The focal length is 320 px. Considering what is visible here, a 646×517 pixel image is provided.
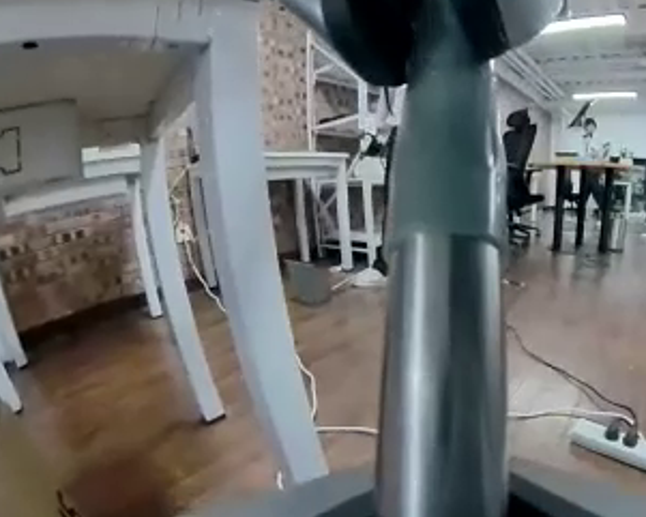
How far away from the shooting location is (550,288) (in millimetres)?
1450

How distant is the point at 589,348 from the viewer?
809mm

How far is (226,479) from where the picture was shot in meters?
0.636

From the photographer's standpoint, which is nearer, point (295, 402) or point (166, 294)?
point (295, 402)

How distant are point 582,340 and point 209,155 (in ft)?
3.978

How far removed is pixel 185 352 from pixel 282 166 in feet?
4.405

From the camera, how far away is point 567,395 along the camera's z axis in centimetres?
62.9

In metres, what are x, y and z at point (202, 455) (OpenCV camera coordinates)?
(-0.311, 0.442, 0.722)

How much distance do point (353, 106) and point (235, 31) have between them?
2.874 metres

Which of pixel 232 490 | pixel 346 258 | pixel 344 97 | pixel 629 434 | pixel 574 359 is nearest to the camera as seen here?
pixel 629 434

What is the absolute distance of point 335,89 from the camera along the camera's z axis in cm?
278.3

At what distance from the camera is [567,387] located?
662 millimetres

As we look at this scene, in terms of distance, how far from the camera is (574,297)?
49.68 inches

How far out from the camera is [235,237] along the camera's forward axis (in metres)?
0.341

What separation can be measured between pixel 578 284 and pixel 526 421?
1296 mm

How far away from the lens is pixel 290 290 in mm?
1974

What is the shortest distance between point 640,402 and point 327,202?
2601mm

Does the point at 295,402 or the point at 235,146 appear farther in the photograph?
the point at 295,402

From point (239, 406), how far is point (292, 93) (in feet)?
7.734

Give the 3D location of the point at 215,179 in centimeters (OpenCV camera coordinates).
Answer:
(-10.4, -7.5, 33.0)

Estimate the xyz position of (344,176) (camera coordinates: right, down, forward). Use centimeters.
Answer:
(12.9, -55.3, 225.1)

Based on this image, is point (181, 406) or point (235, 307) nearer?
point (235, 307)

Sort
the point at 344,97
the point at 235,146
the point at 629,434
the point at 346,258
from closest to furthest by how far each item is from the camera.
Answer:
1. the point at 235,146
2. the point at 629,434
3. the point at 346,258
4. the point at 344,97
